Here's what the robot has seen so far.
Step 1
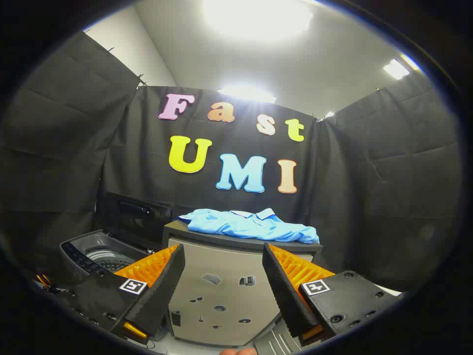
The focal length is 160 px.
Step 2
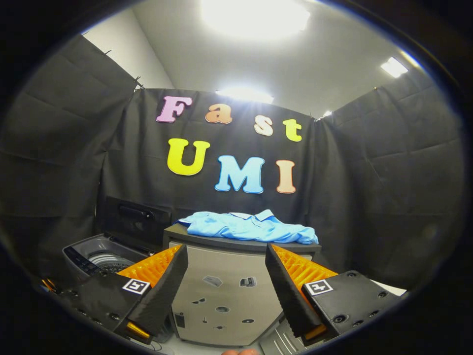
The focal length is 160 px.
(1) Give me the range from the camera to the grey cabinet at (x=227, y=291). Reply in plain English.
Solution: Its depth is about 0.286 m.
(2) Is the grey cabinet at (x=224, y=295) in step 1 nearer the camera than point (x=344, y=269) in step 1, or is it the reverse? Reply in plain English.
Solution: I'd say the grey cabinet at (x=224, y=295) in step 1.
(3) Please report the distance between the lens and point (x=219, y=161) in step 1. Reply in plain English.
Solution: About 1.168 m from the camera.
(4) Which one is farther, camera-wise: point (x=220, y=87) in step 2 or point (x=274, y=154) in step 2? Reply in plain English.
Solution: point (x=220, y=87) in step 2
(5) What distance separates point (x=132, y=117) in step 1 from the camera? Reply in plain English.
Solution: About 0.964 m.
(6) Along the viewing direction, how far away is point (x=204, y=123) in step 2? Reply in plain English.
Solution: Roughly 1.189 m.
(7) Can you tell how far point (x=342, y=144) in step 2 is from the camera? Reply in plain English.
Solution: Roughly 0.961 m.
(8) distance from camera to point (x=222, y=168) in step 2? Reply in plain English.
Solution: It's about 1.166 m away.
